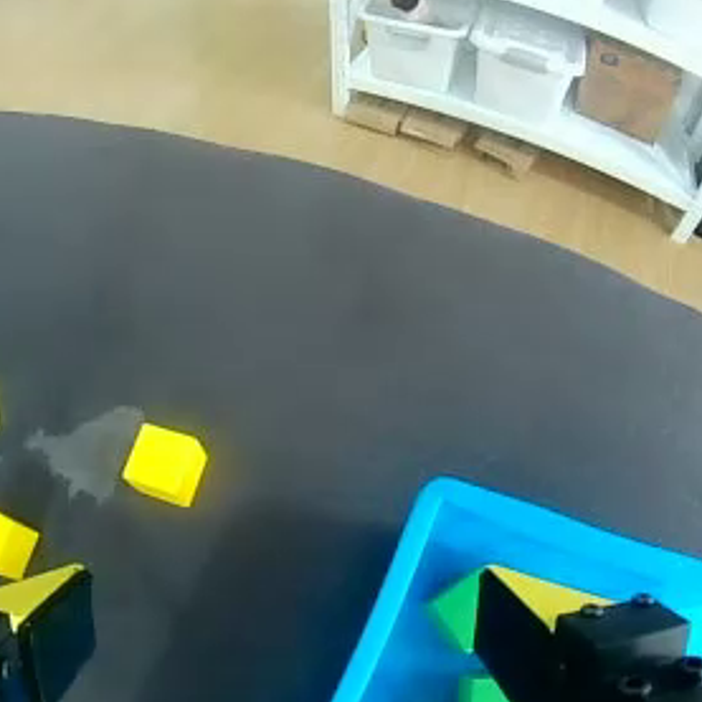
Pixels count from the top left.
Measured from the camera, the yellow cube located at (x=165, y=467) is 0.25 meters away.
The yellow cube located at (x=165, y=467) measures 0.04 meters across.
